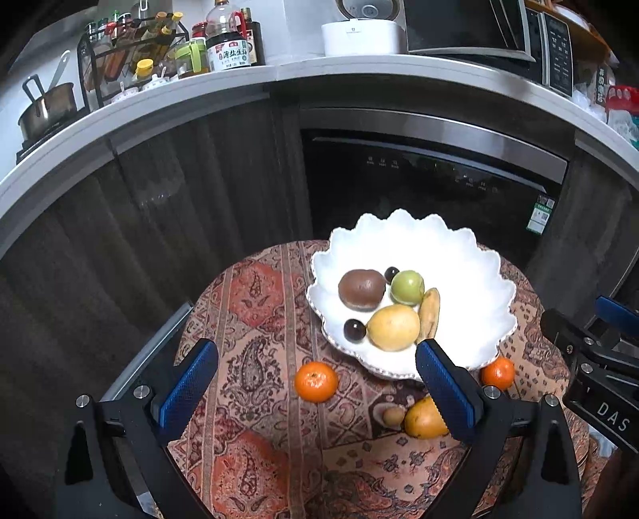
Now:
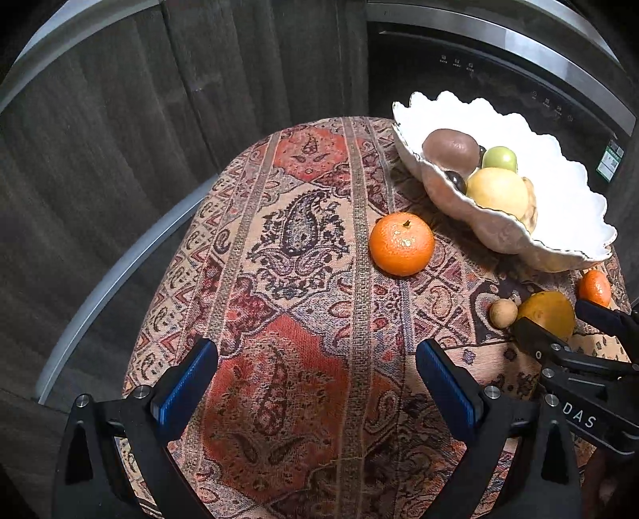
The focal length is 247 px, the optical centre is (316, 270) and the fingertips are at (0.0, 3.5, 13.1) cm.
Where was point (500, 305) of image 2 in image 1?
[389, 412]
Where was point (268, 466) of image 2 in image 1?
[251, 512]
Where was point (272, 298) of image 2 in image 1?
[239, 420]
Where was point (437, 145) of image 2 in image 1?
[348, 289]
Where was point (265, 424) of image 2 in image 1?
[246, 490]
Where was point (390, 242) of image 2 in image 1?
[305, 385]
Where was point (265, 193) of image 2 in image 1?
[226, 339]
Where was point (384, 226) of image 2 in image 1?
[301, 375]
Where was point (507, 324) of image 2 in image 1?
[397, 423]
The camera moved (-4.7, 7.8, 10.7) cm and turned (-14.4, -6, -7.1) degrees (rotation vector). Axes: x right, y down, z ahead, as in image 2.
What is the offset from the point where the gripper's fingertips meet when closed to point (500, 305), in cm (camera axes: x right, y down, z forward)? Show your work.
Same point in image 1: (389, 412)
Lens distortion: too large to triangulate
Depth ≈ 14.1 cm
Right of the camera ≈ 13.3 cm
Down from the camera ≈ 2.5 cm
From the fingertips = (right, down, depth) − fingertips = (13.3, 2.5, 14.1) − (0.0, 3.5, 13.1) = (13.3, -1.0, 1.0) cm
If I closed now, would that point be between the fingertips? no
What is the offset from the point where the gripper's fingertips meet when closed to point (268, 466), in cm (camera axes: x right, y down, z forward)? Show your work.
Same point in image 1: (251, 512)
Lens distortion: too large to triangulate
Depth ≈ 11.2 cm
Right of the camera ≈ -2.9 cm
Down from the camera ≈ 11.8 cm
From the fingertips = (right, down, depth) − fingertips = (-2.9, 11.8, 11.2) − (0.0, 3.5, 13.1) = (-2.9, 8.3, -1.9) cm
If I closed now, would that point be between the fingertips? no
